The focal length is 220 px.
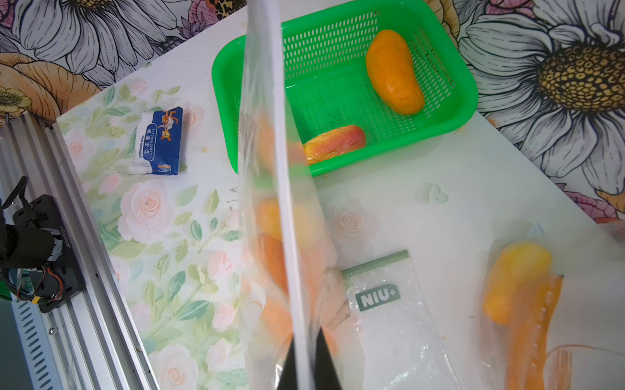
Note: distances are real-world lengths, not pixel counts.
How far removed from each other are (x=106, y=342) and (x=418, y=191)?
563mm

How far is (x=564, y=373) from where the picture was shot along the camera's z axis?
206 millimetres

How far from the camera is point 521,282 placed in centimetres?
28.1

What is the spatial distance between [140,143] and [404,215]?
1.583ft

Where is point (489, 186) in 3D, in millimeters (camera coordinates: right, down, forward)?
(305, -12, 392)

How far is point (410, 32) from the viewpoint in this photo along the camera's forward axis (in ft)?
1.31

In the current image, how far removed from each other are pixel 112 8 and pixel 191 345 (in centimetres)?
60.2

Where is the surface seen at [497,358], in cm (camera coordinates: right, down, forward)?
(26.5, 21.9, 31.6)

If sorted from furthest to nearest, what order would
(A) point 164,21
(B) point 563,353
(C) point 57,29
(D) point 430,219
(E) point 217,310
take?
(A) point 164,21 → (C) point 57,29 → (D) point 430,219 → (E) point 217,310 → (B) point 563,353

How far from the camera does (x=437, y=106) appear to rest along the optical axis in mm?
385

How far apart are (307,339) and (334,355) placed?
27.5 cm

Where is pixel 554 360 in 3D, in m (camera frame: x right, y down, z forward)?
(0.234, 0.149, 0.215)

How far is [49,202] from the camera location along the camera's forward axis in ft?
1.31

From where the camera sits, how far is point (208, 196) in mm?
398

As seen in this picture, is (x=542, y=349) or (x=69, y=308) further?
(x=69, y=308)

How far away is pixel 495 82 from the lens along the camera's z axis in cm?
39.3

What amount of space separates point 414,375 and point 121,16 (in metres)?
0.80

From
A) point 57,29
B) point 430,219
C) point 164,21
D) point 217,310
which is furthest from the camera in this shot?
point 164,21

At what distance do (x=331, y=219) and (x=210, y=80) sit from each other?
0.38 metres

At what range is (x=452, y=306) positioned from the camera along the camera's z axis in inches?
13.33

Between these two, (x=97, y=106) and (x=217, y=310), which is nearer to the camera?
(x=217, y=310)

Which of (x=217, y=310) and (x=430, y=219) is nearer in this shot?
(x=217, y=310)

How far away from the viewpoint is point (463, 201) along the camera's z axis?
38.6 centimetres
